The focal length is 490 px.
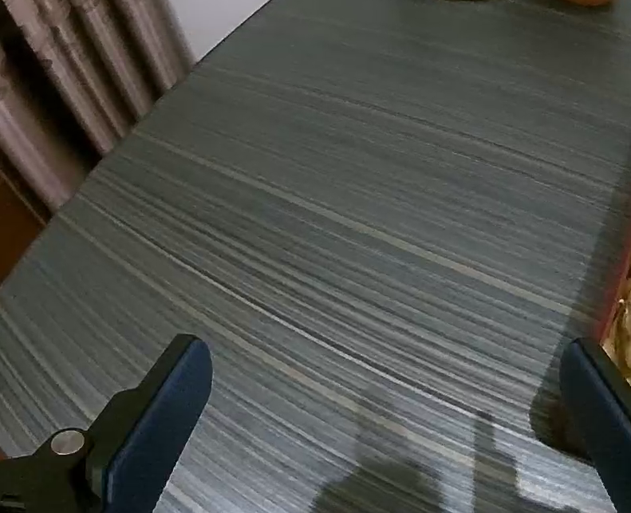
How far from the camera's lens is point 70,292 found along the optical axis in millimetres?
255

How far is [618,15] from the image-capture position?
28.4 centimetres

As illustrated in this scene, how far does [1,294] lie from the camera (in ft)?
0.872

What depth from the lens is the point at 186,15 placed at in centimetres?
81.3

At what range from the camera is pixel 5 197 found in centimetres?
81.8

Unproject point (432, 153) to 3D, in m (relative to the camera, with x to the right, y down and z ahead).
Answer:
(0.061, -0.054, 0.250)

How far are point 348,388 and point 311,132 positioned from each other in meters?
0.149

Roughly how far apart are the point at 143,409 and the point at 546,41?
0.321m

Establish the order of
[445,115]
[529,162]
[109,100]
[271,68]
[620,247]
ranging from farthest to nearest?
[109,100] > [271,68] > [445,115] > [529,162] > [620,247]

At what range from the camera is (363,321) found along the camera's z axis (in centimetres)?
21.1

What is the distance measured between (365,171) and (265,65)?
0.128 metres

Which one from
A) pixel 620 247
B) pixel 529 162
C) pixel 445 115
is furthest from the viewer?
pixel 445 115

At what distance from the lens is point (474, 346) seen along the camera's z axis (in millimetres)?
193

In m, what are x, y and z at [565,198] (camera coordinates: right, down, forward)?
(0.122, -0.027, 0.219)

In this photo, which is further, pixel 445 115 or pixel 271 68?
pixel 271 68

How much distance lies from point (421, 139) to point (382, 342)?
117 mm

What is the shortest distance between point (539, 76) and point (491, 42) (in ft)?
0.151

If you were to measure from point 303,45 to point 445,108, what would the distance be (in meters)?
0.122

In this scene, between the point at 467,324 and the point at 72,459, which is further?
the point at 467,324

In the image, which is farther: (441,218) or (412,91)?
(412,91)

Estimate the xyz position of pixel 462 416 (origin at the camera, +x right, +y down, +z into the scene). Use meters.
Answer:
(0.055, 0.064, 0.180)

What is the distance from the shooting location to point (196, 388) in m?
0.107

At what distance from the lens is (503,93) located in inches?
10.38
